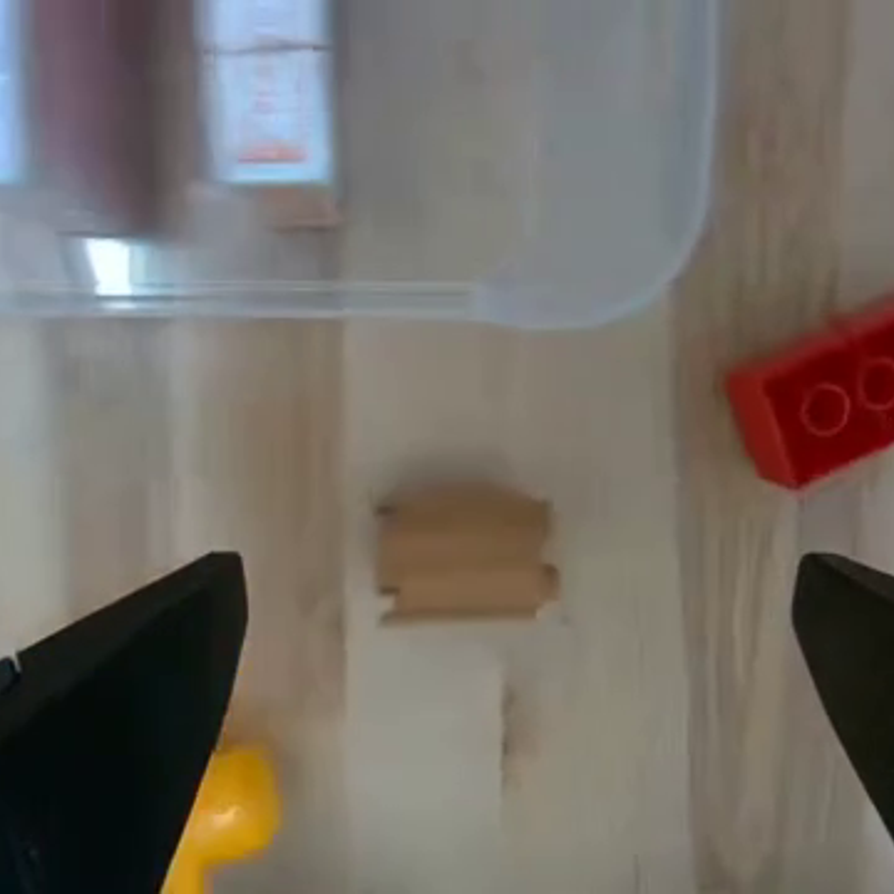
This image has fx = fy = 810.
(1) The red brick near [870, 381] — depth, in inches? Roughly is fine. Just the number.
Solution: 8
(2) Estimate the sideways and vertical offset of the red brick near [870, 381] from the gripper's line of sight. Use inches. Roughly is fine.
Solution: right by 4, then up by 0
